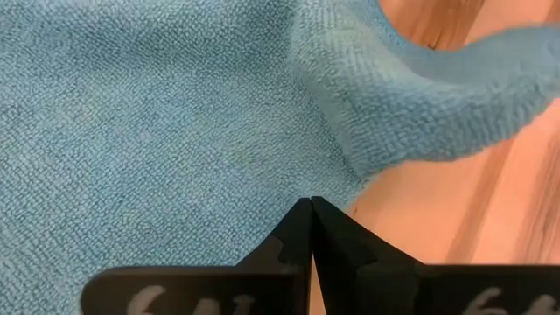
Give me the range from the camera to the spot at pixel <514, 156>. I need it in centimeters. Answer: 13.7 cm
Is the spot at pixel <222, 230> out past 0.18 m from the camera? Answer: no
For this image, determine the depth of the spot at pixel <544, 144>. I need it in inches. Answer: 5.5 in
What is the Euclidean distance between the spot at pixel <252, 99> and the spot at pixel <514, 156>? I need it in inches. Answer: 5.1 in
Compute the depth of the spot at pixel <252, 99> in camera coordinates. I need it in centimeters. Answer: 12.9 cm
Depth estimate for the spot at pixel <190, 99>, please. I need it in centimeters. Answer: 12.6 cm
